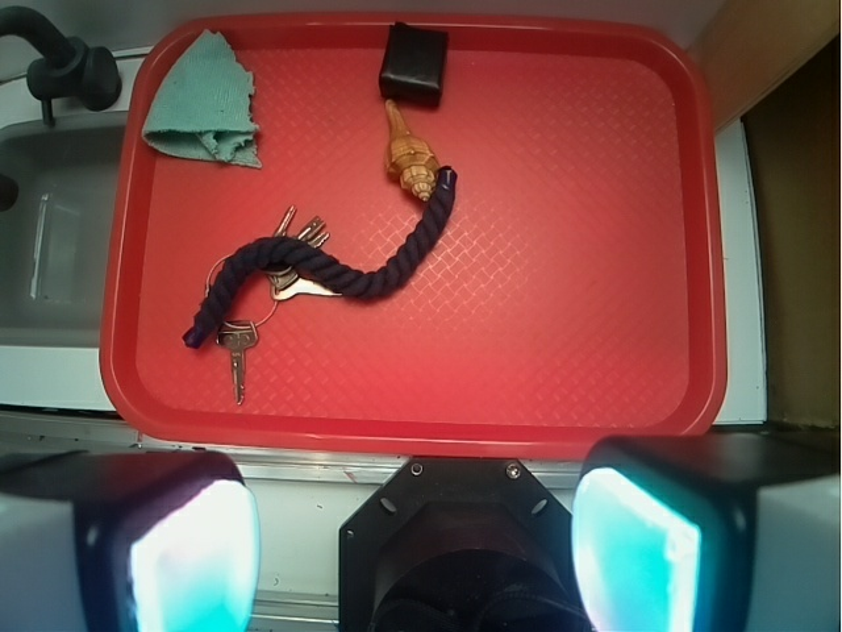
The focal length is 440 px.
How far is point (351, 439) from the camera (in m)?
0.28
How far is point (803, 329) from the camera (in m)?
0.27
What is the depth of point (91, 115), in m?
0.32
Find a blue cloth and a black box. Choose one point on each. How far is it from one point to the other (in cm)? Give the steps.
Blue cloth: at (200, 105), depth ≈ 29.2 cm
Black box: at (413, 63), depth ≈ 29.1 cm
Gap across the image ≈ 15.1 cm
Depth gap = 29.2 - 29.1 = 0.1 cm
Straight-line distance = √(gap across the image² + depth gap²) = √(15.1² + 0.1²) = 15.1 cm
